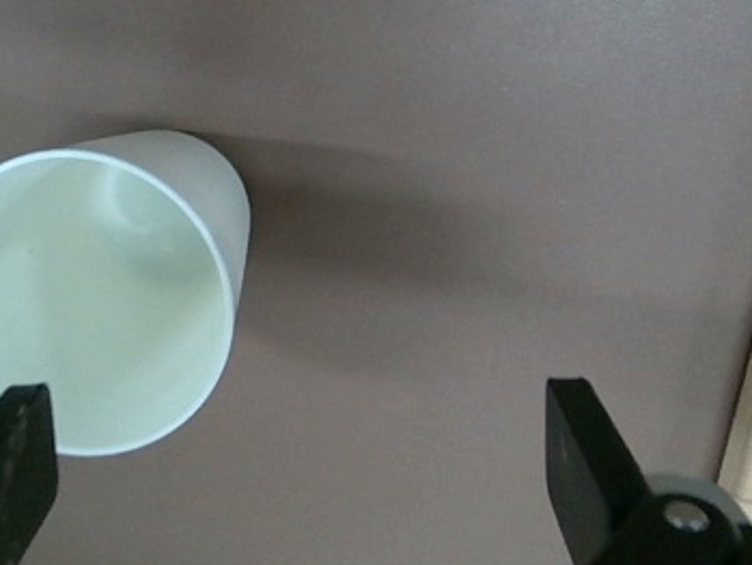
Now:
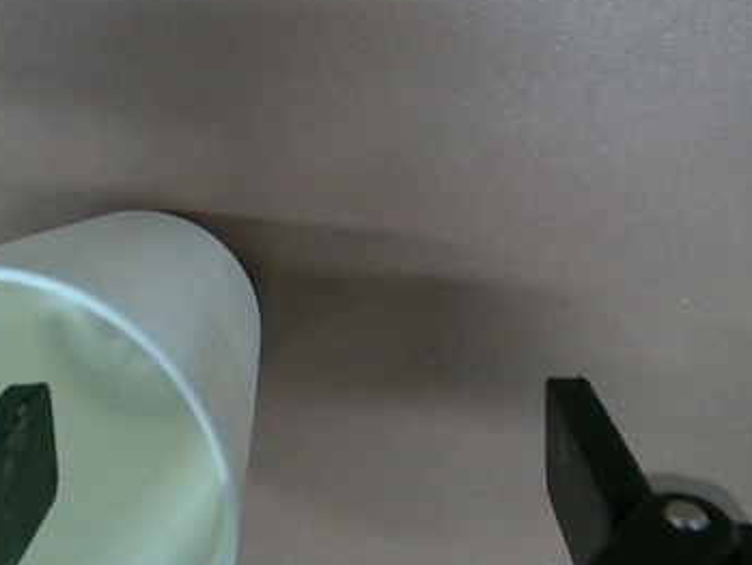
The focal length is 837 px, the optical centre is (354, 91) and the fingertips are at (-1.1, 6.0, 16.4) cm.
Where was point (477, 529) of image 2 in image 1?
[407, 367]
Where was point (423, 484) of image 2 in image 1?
[368, 334]
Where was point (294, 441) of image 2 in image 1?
[273, 302]
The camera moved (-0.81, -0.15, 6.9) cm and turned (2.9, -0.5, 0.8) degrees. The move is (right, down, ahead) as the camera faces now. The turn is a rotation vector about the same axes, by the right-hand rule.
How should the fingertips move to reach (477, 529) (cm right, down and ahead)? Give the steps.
Match in image 1: (407, 367)
Lens distortion: small
With the camera's turn undone = (407, 367) rotated by (-2.9, 0.5, -0.8) degrees = (420, 414)
Disparity in y = 414 - 529 = -115 px
Pixels from centre = 414 - 91 = 323 px
Depth = (focal length × move down - pixels from centre × move ahead) / disparity = (837 × (-0.15) - 323 × 6.9) / (-115) = (-125.55 - 2228.7) / (-115) = -2354.25 / (-115) = 20.5 cm
Right of the camera = (x - centre x) × depth / focal length = (477 - 354) × 20.5 / 837 = 3.0 cm
Down from the camera = (y - centre y) × depth / focal length = (529 - 91) × 20.5 / 837 = 10.7 cm
Offset = (right, down, depth) - fingertips = (3.0, 10.7, 20.5) - (-1.1, 6.0, 16.4) = (4.1, 4.7, 4.1) cm
Would closing now pinch that exact spot? no
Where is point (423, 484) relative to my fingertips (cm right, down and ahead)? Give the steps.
Match in image 1: (368, 334)
Lens distortion: small
With the camera's turn undone = (368, 334) rotated by (-2.9, 0.5, -0.8) degrees = (379, 380)
Disparity in y = 380 - 484 = -104 px
Pixels from centre = 380 - 91 = 289 px
Depth = (focal length × move down - pixels from centre × move ahead) / disparity = (837 × (-0.15) - 289 × 6.9) / (-104) = (-125.55 - 1994.1) / (-104) = -2119.65 / (-104) = 20.4 cm
Right of the camera = (x - centre x) × depth / focal length = (423 - 354) × 20.4 / 837 = 1.7 cm
Down from the camera = (y - centre y) × depth / focal length = (484 - 91) × 20.4 / 837 = 9.6 cm
Offset = (right, down, depth) - fingertips = (1.7, 9.6, 20.4) - (-1.1, 6.0, 16.4) = (2.8, 3.6, 4.0) cm
Would closing now pinch that exact spot? no
